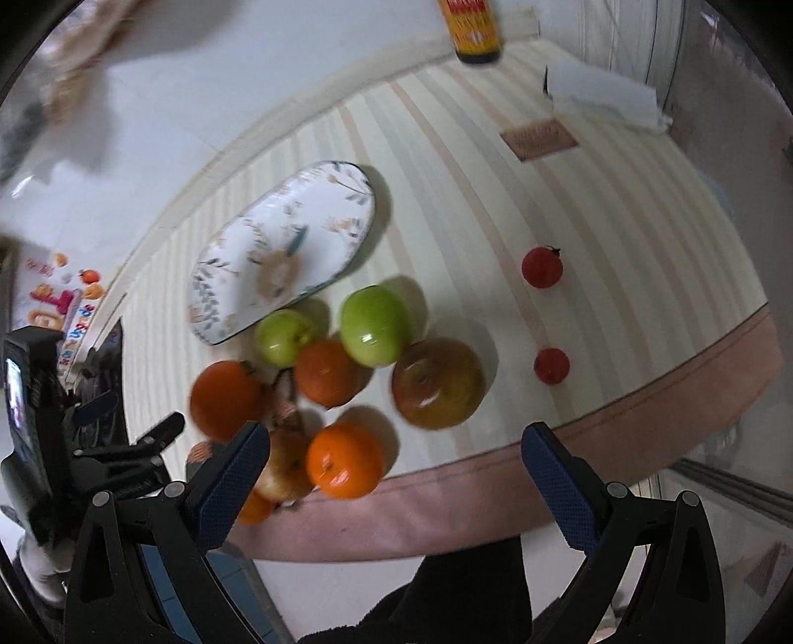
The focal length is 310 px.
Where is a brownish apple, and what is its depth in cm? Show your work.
Pixel: (437, 383)
Edge pixels: (391, 393), (483, 374)
Apparent size = √((483 − 391)² + (393 − 374)²) = 94 px
Actual size ≈ 6.2 cm
Distance = focal length × actual size / apparent size = 310 × 6.2 / 94 = 20.4 cm
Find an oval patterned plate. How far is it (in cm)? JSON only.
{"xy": [287, 247], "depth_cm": 31.2}
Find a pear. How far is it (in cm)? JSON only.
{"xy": [285, 466], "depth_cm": 21.9}
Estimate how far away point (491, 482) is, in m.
0.209
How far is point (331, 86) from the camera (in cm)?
31.9
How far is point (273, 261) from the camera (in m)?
0.316
